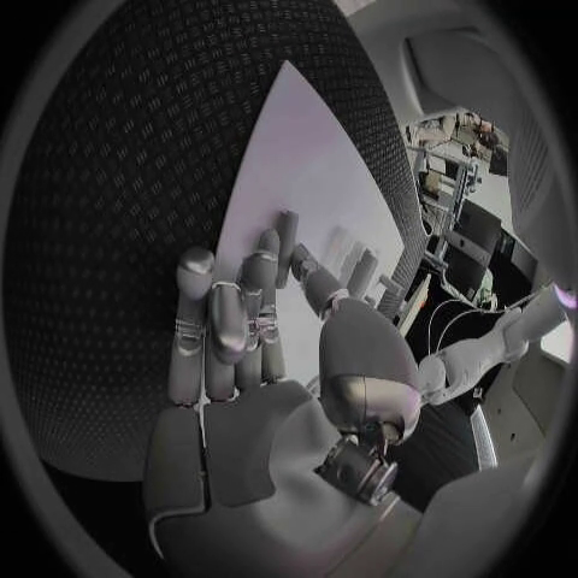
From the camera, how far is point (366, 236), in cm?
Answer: approx. 19.5 cm
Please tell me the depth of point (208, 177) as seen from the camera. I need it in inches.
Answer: approx. 3.3 in
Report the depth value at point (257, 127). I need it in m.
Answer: approx. 0.080 m
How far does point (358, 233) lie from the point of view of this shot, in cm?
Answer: approx. 18.1 cm
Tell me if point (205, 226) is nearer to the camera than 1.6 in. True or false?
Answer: false
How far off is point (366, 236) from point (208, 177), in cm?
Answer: approx. 19.1 cm
